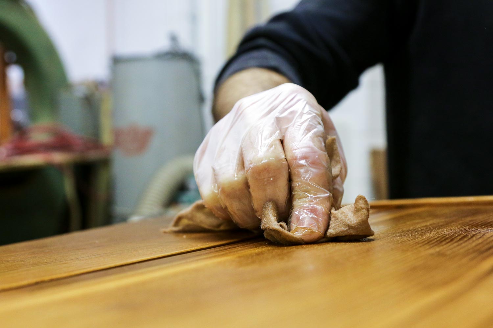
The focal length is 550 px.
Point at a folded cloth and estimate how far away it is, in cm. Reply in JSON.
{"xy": [278, 230], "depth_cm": 36.8}
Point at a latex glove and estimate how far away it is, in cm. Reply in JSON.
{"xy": [272, 161], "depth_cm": 39.2}
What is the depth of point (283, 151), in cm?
40.2
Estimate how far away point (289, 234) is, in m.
0.369
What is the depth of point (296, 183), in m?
0.395
